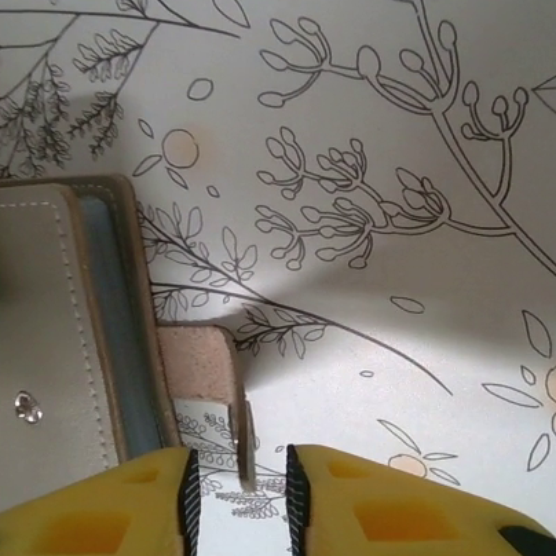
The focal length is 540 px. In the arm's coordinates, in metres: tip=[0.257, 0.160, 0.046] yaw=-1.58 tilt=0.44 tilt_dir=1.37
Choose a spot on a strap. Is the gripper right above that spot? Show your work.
Strap: at (202, 364)
Going straight down, the gripper lands at: (308, 366)
Gap right in the image ≈ -0.027 m
Gap up in the image ≈ -0.005 m
Image right, in the arm's axes = (cos(yaw), sin(yaw)) = (cos(-1.58), sin(-1.58)) = (-0.009, -1.000)
Image up, in the arm's axes = (-sin(yaw), cos(yaw)) = (1.000, -0.009)
Move = gap right * image right + gap up * image up = -0.027 * (-0.009, -1.000) + (-0.005) * (1.000, -0.009) = (-0.005, 0.027) m
Target = tip + move = (0.257, 0.160) + (-0.005, 0.027) = (0.252, 0.187) m
Length of the move = sqrt((-0.005)^2 + 0.027^2) = 0.027 m
Lined up (within 0.02 m)? 0.027 >= 0.02, so no
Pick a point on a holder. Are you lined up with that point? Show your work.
Holder: at (19, 293)
Going straight down, the gripper lands at: (308, 366)
Gap right in the image ≈ -0.059 m
Gap up in the image ≈ 0.019 m
Image right, in the arm's axes = (cos(yaw), sin(yaw)) = (cos(-1.58), sin(-1.58)) = (-0.009, -1.000)
Image up, in the arm's axes = (-sin(yaw), cos(yaw)) = (1.000, -0.009)
Move = gap right * image right + gap up * image up = -0.059 * (-0.009, -1.000) + 0.019 * (1.000, -0.009) = (0.020, 0.059) m
Target = tip + move = (0.257, 0.160) + (0.020, 0.059) = (0.277, 0.219) m
Length of the move = sqrt(0.020^2 + 0.059^2) = 0.062 m
Lined up (within 0.02 m)? 0.062 >= 0.02, so no
